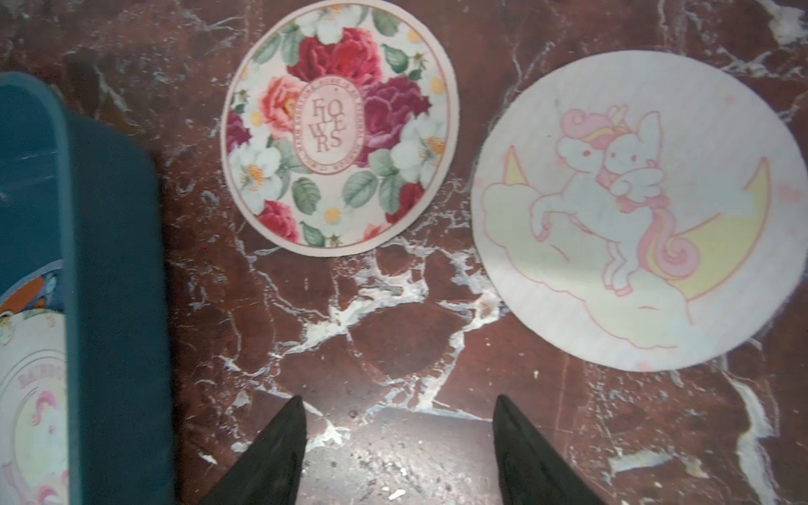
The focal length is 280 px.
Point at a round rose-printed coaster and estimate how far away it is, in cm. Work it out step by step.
Position in the image: (341, 116)
Edge pixels: (222, 128), (458, 128)
Apparent size = 458 − 222 = 236 px
Physical size ≈ 17.9 cm
Distance = focal length × physical size ÷ apparent size = 280 × 17.9 ÷ 236 = 21.2 cm
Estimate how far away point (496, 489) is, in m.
0.18
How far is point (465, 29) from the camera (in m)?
0.20
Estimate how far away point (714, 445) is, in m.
0.16
